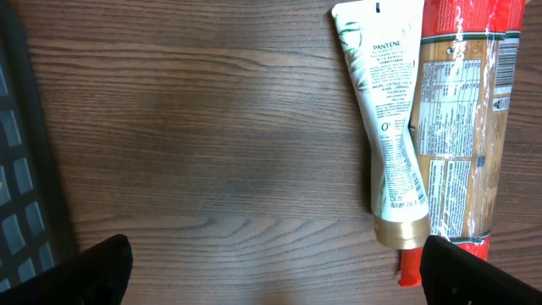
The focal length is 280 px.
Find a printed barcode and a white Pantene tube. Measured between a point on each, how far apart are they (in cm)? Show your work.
Printed barcode: at (506, 55), depth ≈ 22.2 cm
White Pantene tube: at (378, 24), depth ≈ 22.1 cm
Difference in the image plane ≈ 10.8 cm
Depth difference = 22.2 − 22.1 = 0.1 cm
Distance = √(difference in the image plane² + depth difference²) = √(10.8² + 0.1²) = 10.8 cm
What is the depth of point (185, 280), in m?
0.29
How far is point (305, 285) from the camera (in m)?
0.30
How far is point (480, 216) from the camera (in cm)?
25.0
